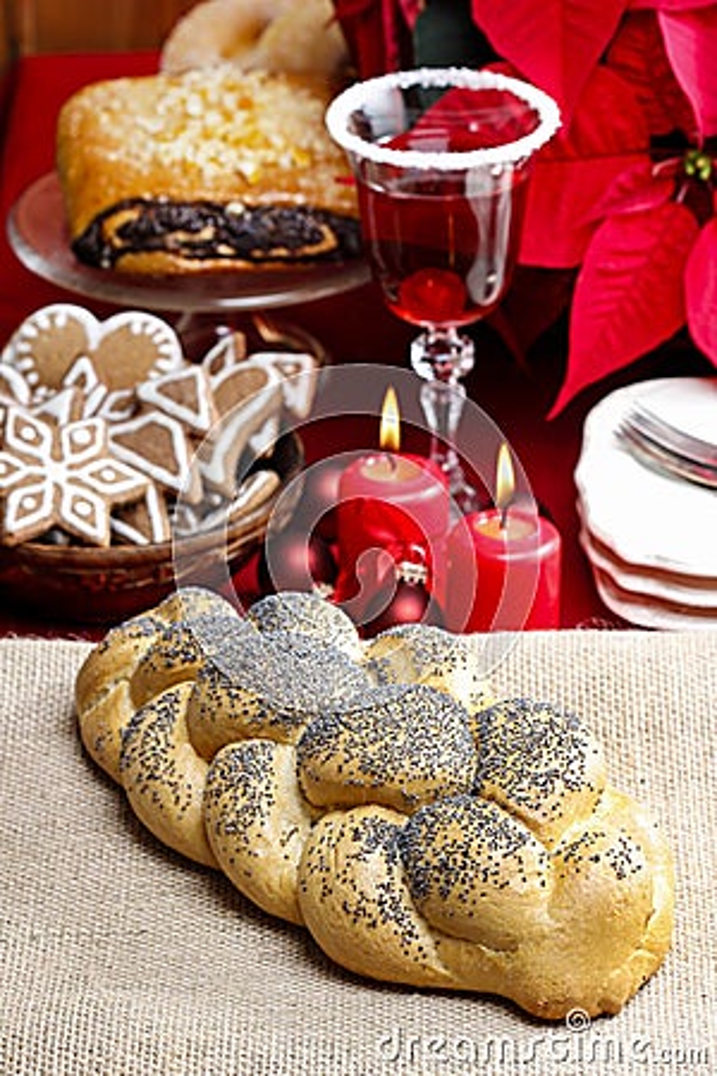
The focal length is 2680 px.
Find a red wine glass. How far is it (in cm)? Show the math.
Position in the image: (443, 211)
Edges: (438, 68), (462, 508)
Apparent size = √((462 − 438)² + (508 − 68)²) = 441 px
True size ≈ 19.4 cm
Depth = focal length × true size / apparent size = 2680 × 19.4 / 441 = 117.9 cm
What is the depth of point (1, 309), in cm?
142.8
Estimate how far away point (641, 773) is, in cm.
101.0
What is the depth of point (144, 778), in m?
0.981
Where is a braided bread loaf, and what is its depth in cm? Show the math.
Position in the image: (383, 799)
Edges: (92, 651), (665, 943)
Apparent size = √((665 − 92)² + (943 − 651)²) = 643 px
True size ≈ 22.6 cm
Depth = focal length × true size / apparent size = 2680 × 22.6 / 643 = 94.2 cm
